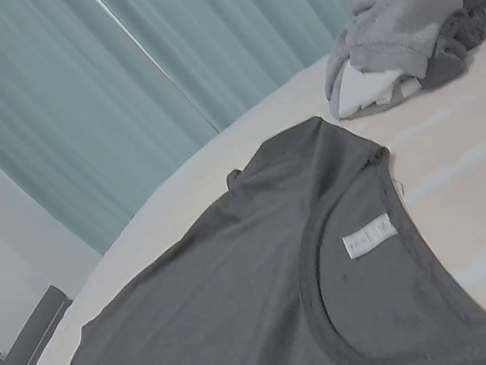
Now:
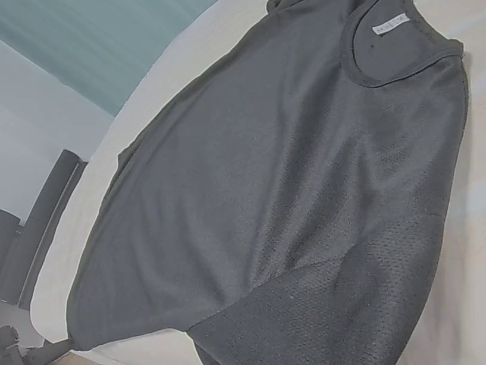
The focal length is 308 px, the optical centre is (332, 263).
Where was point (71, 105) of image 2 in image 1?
[60, 241]
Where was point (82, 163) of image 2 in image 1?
[67, 303]
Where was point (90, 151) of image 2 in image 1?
[76, 289]
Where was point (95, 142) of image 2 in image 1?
[82, 281]
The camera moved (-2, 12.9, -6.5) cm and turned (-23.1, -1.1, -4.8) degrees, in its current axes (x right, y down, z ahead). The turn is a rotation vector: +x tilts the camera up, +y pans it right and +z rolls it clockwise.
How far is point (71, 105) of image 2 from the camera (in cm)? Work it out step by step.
Same point in image 1: (60, 241)
Lens distortion: too large to triangulate
Depth ≈ 179.2 cm
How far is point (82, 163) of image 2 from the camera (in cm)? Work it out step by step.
Same point in image 1: (67, 303)
Lens distortion: too large to triangulate
Depth ≈ 190.2 cm
